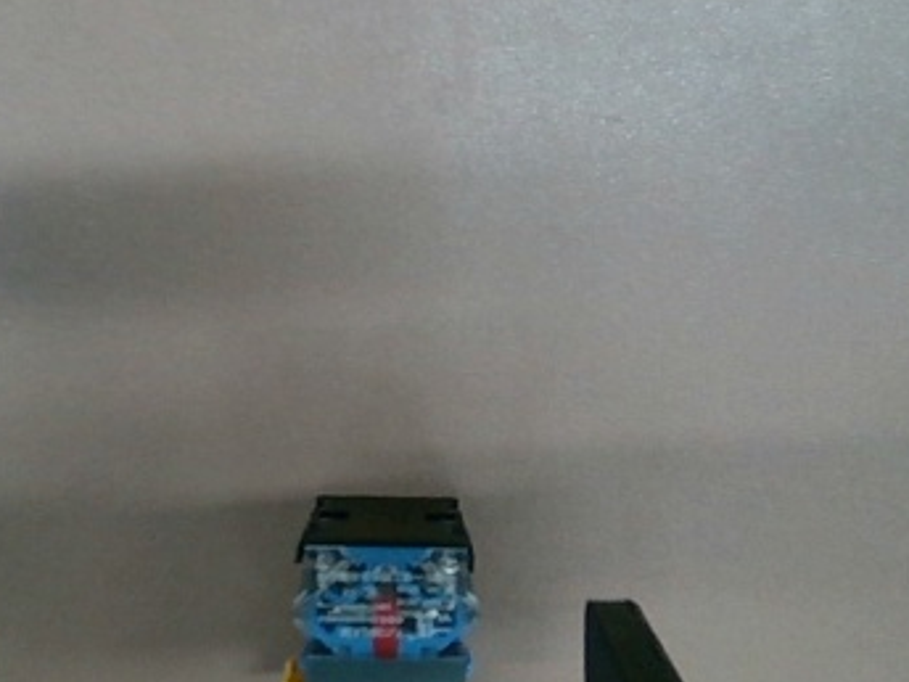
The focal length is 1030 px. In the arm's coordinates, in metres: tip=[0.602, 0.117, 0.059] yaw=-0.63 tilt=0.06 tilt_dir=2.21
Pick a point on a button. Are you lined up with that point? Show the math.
Button: at (389, 670)
Going straight down, the gripper lands at: (307, 533)
Offset right in the image ≈ 0.016 m
Offset up in the image ≈ -0.024 m
Image right, in the arm's axes = (cos(yaw), sin(yaw)) = (cos(-0.63), sin(-0.63)) = (0.808, -0.589)
Image up, in the arm's axes = (-sin(yaw), cos(yaw)) = (0.589, 0.808)
Move = offset right * image right + offset up * image up = 0.016 * (0.808, -0.589) + (-0.024) * (0.589, 0.808) = (-0.001, -0.029) m
Target = tip + move = (0.602, 0.117) + (-0.001, -0.029) = (0.601, 0.088) m
Distance to move = sqrt((-0.001)^2 + (-0.029)^2) = 0.029 m
Lined up (within 0.02 m)? 0.029 >= 0.02, so no
